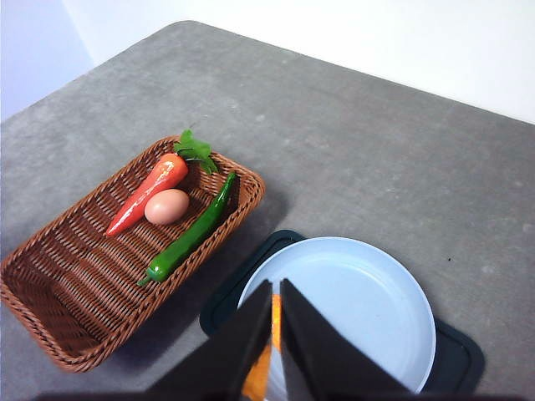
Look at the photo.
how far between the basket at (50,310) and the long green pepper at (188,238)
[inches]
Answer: My estimate is 6.7 in.
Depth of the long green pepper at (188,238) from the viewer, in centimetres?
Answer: 45.6 cm or so.
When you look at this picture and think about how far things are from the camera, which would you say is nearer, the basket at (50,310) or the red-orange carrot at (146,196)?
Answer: Going with the basket.
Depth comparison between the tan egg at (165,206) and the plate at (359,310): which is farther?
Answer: I think the tan egg.
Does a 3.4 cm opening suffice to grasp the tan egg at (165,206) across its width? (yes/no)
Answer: No.
